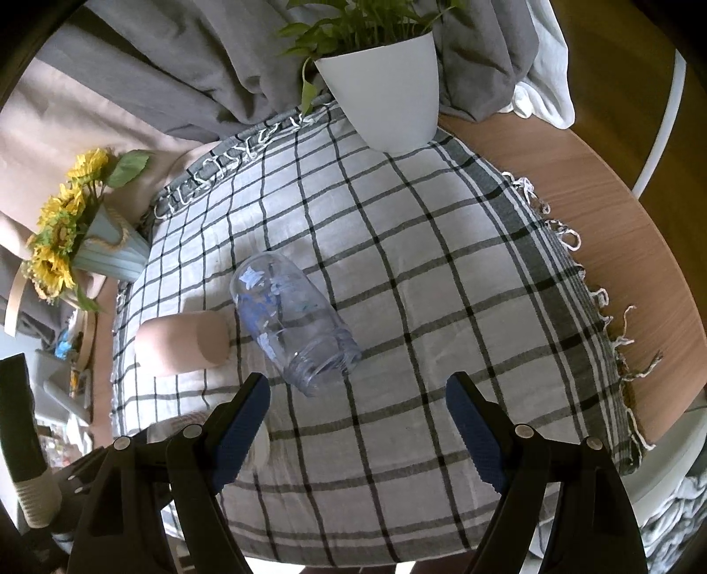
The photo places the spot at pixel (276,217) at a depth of 33.0 cm.
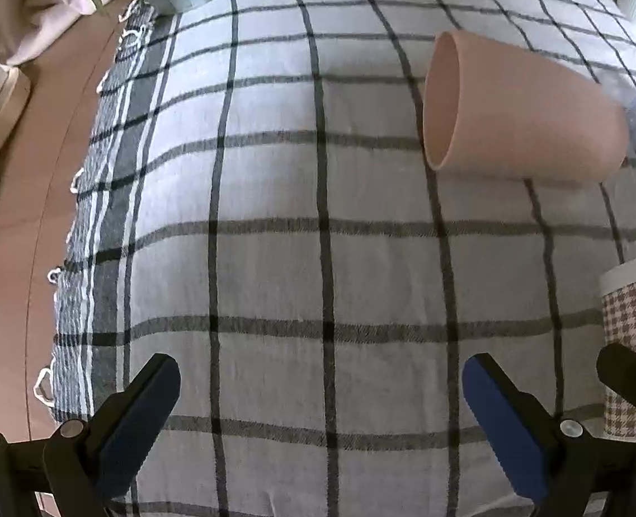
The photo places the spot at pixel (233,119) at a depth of 20.2 cm.
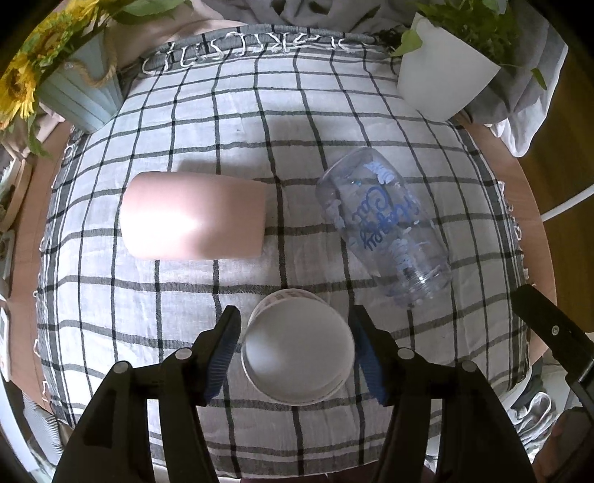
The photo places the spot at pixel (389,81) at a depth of 28.3 cm.
